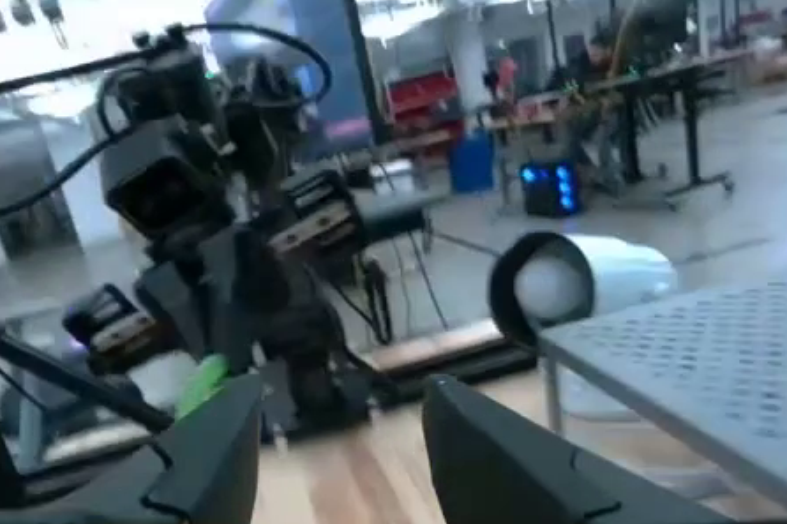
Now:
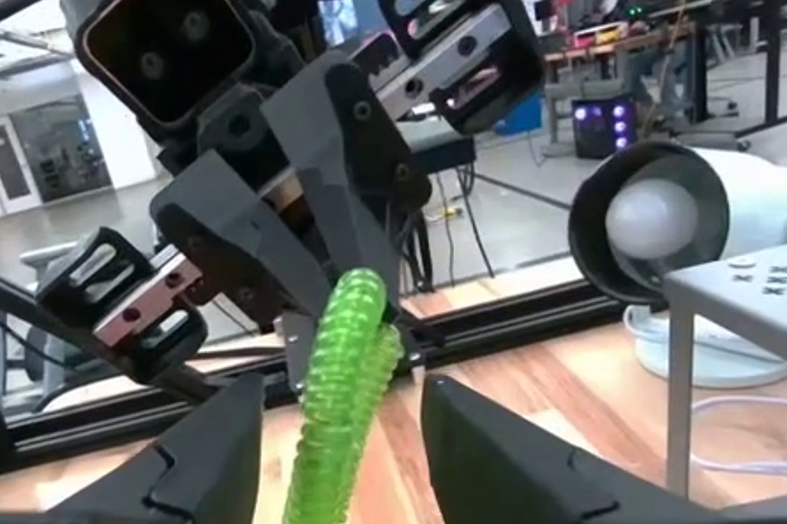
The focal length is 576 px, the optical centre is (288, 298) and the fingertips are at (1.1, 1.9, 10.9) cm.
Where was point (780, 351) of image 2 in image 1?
[608, 390]
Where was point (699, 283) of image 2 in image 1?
[557, 339]
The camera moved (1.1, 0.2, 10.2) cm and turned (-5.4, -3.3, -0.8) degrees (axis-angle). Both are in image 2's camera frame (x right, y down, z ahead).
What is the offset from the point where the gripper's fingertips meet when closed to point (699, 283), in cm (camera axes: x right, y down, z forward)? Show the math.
Match in image 1: (557, 339)
Lens distortion: small
With the camera's turn undone = (557, 339) rotated by (5.4, 3.3, 0.8) degrees = (598, 289)
Disparity in x = 598 − 699 = -101 px
Pixels from centre = 598 − 288 = 310 px
Depth = (focal length × move right − pixels from centre × move ahead) ÷ disparity = (576 × 1.1 − 310 × 10.2) ÷ (-101) = (633.6 − 3162) ÷ (-101) = -2528.4 ÷ (-101) = 25.0 cm
Right of the camera ≈ 18.1 cm
Down from the camera ≈ -0.7 cm
From the fingertips = (right, down, depth) − fingertips = (18.1, -0.7, 25.0) − (1.1, 1.9, 10.9) = (17.0, -2.6, 14.1) cm
Between the fingers? no
